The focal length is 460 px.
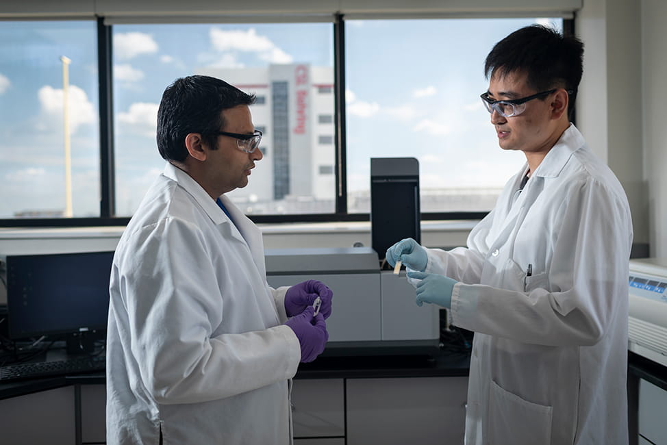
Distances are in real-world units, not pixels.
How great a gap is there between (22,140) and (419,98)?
2.57 m

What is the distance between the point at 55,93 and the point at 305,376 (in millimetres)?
2543

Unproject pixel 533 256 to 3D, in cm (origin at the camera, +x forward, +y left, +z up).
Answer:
(108, -47, -8)

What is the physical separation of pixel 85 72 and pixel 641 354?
3.28 meters

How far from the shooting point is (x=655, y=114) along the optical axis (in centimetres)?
240

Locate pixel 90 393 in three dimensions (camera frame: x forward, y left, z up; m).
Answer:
(1.66, 0.88, -0.62)

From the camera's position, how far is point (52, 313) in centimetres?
187

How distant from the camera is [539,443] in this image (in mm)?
1053

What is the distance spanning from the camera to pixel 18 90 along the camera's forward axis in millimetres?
2918

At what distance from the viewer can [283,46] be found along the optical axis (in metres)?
2.95

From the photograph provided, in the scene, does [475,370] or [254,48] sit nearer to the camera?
[475,370]

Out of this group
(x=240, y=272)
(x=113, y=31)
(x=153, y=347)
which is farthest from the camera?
(x=113, y=31)

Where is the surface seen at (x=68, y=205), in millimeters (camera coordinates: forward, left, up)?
(2969, 1722, 109)

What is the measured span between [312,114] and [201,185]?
78.7 inches

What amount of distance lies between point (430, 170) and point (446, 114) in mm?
378

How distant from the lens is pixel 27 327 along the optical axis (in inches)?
72.4

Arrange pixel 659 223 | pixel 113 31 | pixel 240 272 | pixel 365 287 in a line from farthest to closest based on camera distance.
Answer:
pixel 113 31 → pixel 659 223 → pixel 365 287 → pixel 240 272

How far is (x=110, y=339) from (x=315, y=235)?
6.03ft

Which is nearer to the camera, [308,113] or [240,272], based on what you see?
[240,272]

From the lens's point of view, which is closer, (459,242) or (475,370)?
(475,370)

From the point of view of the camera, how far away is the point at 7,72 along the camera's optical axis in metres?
2.91

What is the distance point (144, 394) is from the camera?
94cm

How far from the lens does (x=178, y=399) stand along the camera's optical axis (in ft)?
2.76
